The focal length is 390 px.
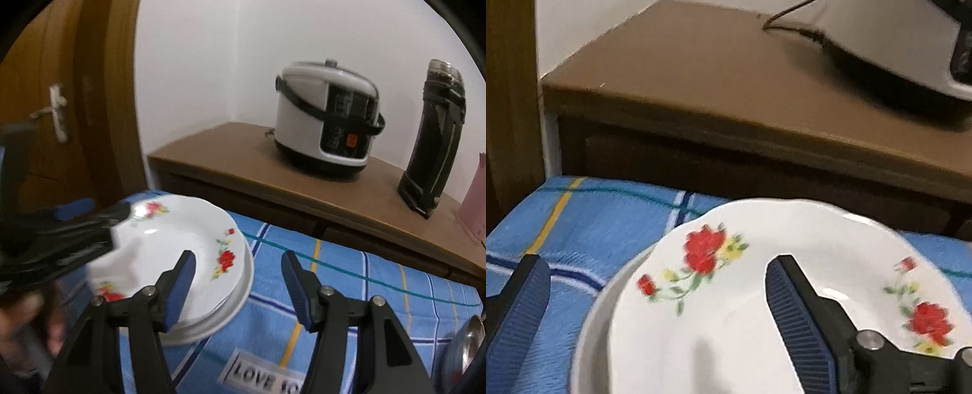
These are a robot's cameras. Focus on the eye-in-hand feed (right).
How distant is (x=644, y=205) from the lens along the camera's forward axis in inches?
9.66

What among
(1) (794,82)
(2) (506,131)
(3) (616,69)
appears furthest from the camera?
(1) (794,82)

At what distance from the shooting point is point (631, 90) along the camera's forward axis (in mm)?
277

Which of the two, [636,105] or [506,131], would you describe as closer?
[506,131]

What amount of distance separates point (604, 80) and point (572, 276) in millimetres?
163

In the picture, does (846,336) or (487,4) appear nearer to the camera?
(846,336)

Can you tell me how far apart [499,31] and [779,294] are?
8.24 inches

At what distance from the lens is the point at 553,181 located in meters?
0.277

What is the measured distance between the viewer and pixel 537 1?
0.221m

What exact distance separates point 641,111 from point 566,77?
0.227 ft

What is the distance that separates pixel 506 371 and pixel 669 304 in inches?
3.82

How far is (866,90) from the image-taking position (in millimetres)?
373

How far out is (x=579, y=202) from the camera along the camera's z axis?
0.244 m

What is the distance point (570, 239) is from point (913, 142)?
27.3 centimetres

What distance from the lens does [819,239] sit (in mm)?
218

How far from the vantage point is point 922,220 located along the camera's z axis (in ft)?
1.036

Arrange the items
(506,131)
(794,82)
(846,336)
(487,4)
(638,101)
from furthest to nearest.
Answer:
(794,82), (638,101), (506,131), (487,4), (846,336)

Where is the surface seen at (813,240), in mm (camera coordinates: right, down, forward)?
(48, 25, 218)

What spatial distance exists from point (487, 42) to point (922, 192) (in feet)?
1.106

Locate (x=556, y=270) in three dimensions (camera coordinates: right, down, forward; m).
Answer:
(-0.092, 0.042, 0.194)

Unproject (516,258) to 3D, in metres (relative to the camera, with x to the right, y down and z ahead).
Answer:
(-0.122, 0.039, 0.201)

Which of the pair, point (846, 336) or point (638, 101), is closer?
point (846, 336)

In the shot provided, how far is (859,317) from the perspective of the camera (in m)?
0.206
